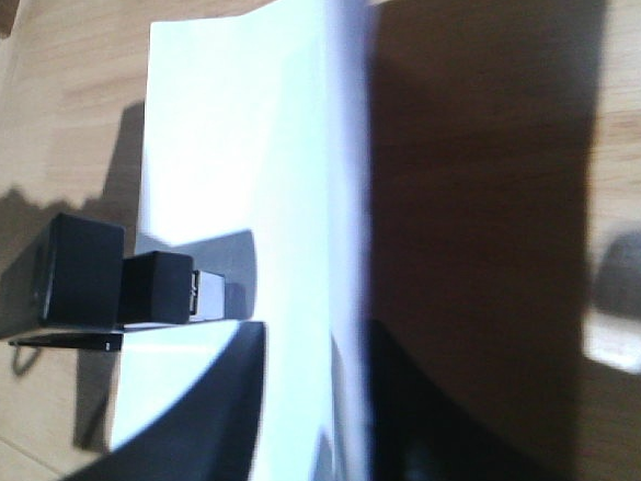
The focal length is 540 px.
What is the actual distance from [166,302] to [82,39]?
0.794 ft

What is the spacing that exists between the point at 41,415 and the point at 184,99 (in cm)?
17.8

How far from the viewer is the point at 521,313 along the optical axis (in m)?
0.156

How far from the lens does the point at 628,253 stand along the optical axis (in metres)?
0.143

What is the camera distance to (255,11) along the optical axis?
0.249m

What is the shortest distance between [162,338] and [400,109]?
13.9cm

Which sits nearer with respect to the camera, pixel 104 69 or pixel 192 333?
pixel 192 333

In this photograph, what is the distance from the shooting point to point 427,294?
174 mm

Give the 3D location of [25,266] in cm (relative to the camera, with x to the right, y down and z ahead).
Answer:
(-9.4, 0.8, 17.1)

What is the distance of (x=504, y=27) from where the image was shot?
0.581 ft

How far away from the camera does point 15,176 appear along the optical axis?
347 millimetres

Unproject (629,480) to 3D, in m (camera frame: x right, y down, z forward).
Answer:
(0.074, 0.058, 0.134)

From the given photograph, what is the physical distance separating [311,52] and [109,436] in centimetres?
19.1

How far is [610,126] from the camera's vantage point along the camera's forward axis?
0.152m

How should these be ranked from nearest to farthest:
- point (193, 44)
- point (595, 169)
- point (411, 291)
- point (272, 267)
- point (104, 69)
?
point (595, 169)
point (411, 291)
point (272, 267)
point (193, 44)
point (104, 69)

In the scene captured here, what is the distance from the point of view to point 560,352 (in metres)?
0.148

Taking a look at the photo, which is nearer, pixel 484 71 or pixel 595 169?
pixel 595 169

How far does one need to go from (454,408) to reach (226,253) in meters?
0.151

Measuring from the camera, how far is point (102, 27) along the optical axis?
329mm

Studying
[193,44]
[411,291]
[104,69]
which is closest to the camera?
[411,291]

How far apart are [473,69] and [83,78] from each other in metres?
0.247

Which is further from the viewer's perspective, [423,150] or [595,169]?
[423,150]

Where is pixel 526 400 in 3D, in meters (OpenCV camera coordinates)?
(0.056, 0.043, 0.150)
